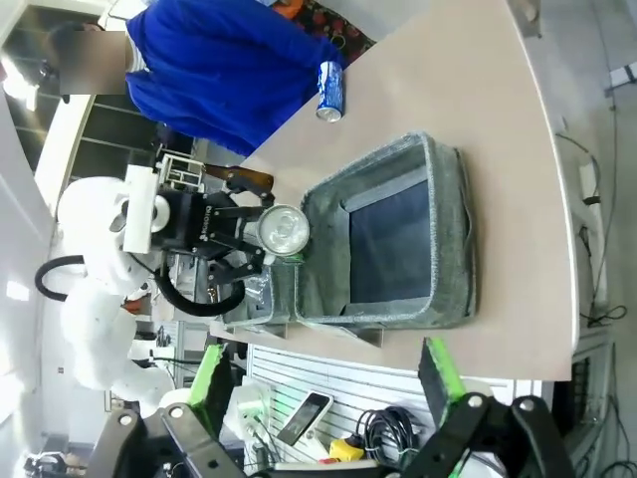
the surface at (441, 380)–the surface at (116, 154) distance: 267.3 inches
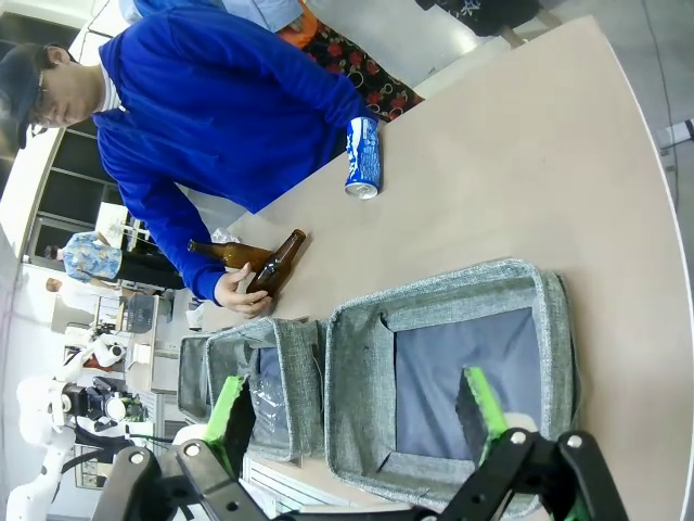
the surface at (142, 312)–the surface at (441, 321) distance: 90.0 inches
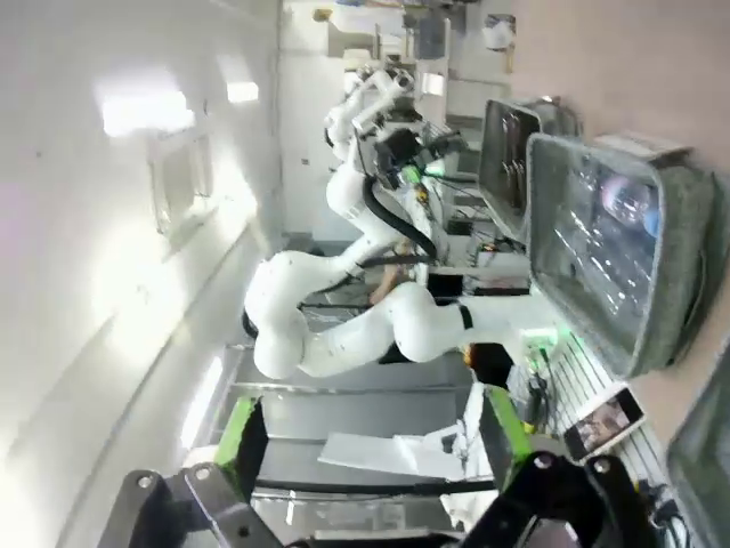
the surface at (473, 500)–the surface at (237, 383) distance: 139.3 inches
